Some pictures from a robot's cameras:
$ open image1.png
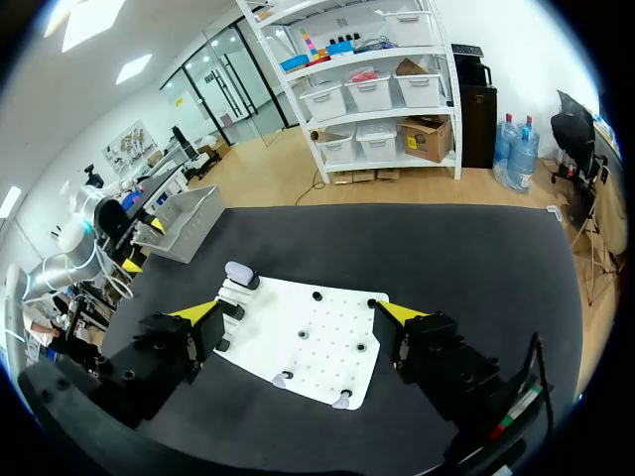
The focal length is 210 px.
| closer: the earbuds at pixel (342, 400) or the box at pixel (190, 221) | The earbuds |
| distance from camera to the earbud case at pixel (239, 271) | 32.0 centimetres |
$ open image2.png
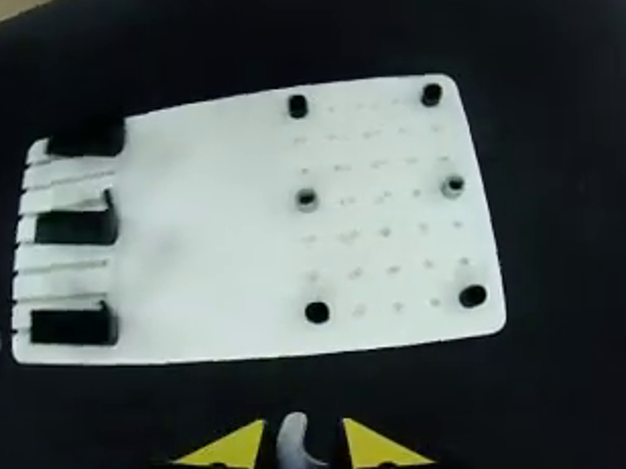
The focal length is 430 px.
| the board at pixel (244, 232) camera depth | 23.2 centimetres |
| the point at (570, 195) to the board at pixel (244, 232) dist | 19.6 centimetres |
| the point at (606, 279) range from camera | 21.5 centimetres |
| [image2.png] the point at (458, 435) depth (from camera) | 19.9 centimetres |
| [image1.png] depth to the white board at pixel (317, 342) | 24.7 centimetres |
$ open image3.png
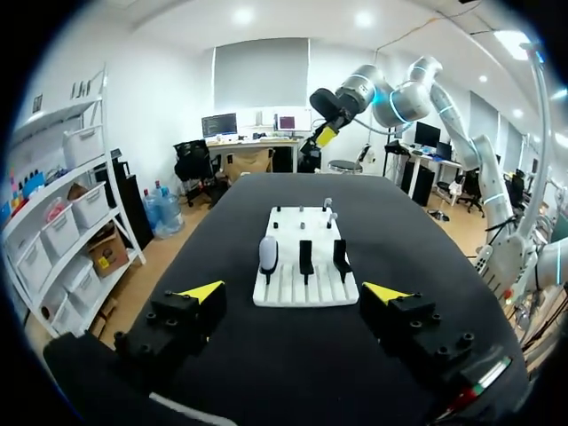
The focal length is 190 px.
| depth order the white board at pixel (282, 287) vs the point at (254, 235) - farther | The point at (254, 235) |
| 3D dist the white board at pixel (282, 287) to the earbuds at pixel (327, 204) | 27.6 centimetres |
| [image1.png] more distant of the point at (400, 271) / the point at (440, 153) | The point at (440, 153) |
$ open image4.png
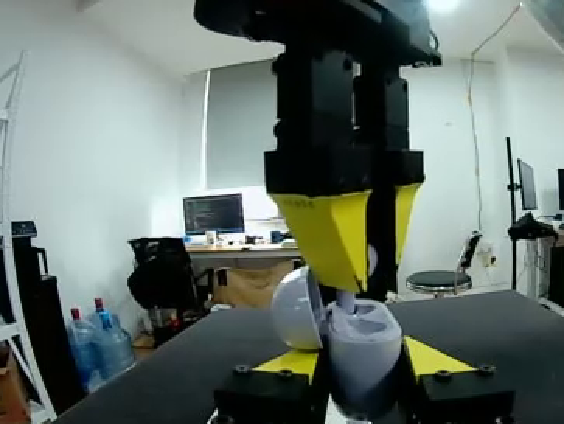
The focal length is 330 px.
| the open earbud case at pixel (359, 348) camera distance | 9.2 centimetres |
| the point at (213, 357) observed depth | 45.3 centimetres |
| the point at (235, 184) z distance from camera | 315.5 centimetres |
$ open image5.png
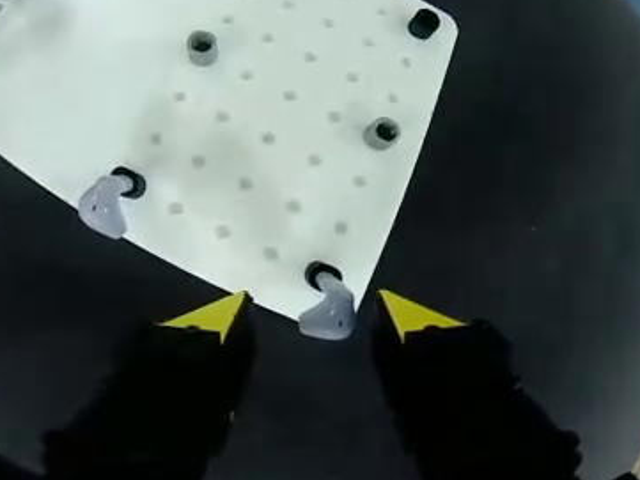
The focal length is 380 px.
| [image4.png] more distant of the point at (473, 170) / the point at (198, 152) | The point at (198, 152) |
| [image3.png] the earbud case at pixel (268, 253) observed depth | 27.5 centimetres |
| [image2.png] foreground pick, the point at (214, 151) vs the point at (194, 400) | The point at (194, 400) |
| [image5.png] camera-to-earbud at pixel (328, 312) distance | 11.4 centimetres |
